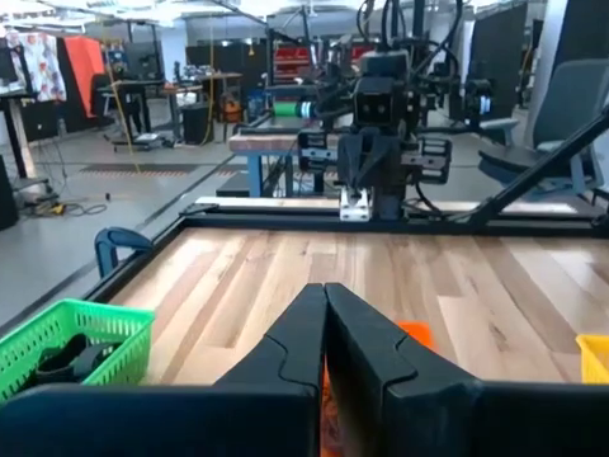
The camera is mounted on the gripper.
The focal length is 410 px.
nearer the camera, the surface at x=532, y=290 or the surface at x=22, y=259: The surface at x=532, y=290
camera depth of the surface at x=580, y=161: 245.4 centimeters
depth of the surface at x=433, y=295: 51.9 centimeters
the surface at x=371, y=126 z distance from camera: 49.7 centimeters
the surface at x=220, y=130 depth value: 564.5 centimeters
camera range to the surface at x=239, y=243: 68.0 centimeters
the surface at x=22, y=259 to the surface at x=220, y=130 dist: 340.7 centimeters
